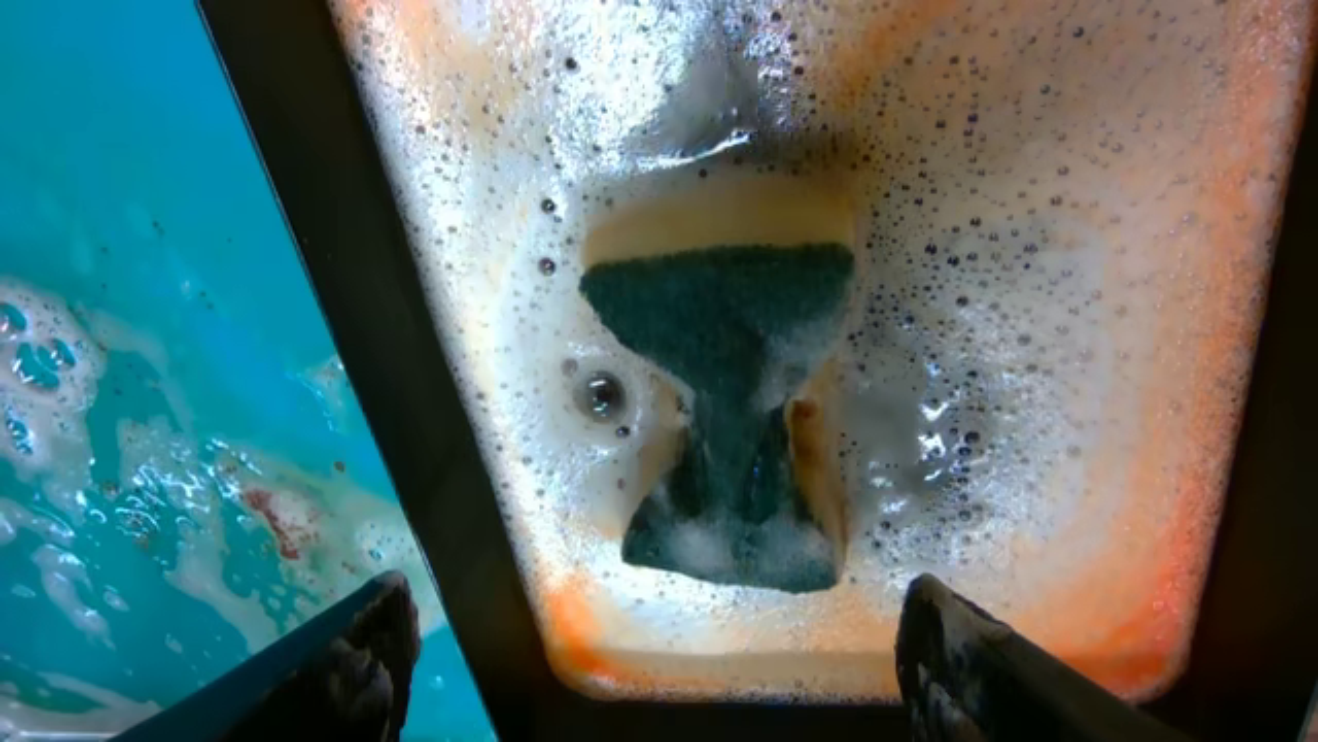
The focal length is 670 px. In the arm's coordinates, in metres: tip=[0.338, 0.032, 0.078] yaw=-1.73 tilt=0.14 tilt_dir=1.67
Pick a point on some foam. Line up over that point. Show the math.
Foam: at (1030, 248)
Where the gripper would land: (687, 430)
Offset right in the picture ≈ 0.066 m
Offset up in the picture ≈ 0.036 m
Picture right, in the arm's axes = (cos(yaw), sin(yaw)) = (cos(-1.73), sin(-1.73)) = (-0.159, -0.987)
Picture up, in the arm's axes = (-sin(yaw), cos(yaw)) = (0.987, -0.159)
Move = offset right × picture right + offset up × picture up = 0.066 × (-0.159, -0.987) + 0.036 × (0.987, -0.159) = (0.025, -0.071) m
Target = tip + move = (0.338, 0.032) + (0.025, -0.071) = (0.363, -0.039) m
Distance to move = √(0.025² + (-0.071)²) = 0.075 m
Already lined up (within 0.02 m)? 0.075 ≥ 0.02, so no
